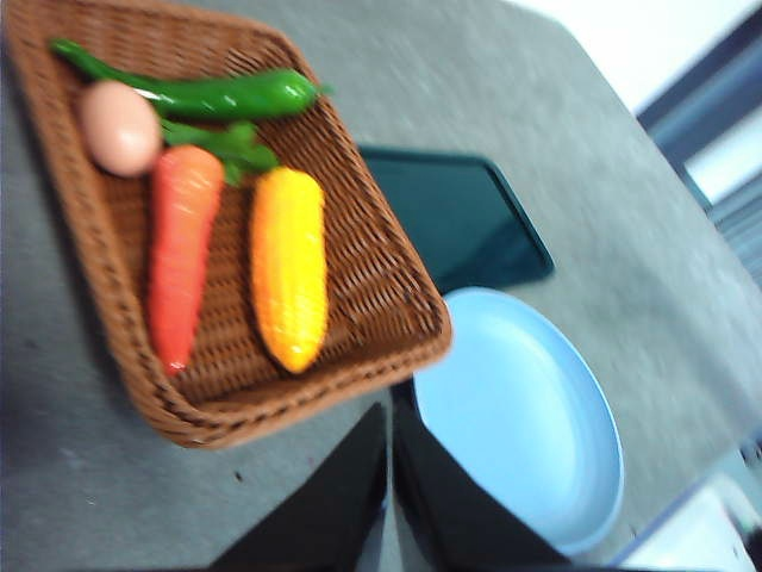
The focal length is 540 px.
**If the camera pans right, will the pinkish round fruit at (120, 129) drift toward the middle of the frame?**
No.

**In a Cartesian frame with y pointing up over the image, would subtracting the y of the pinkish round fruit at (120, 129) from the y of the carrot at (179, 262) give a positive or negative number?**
Negative.

